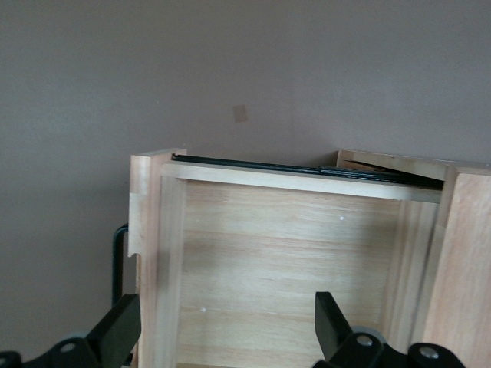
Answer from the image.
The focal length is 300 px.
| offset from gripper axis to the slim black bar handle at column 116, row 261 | Left 5.0 inches; down 2.0 inches. |
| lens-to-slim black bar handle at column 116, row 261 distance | 12.4 inches. |
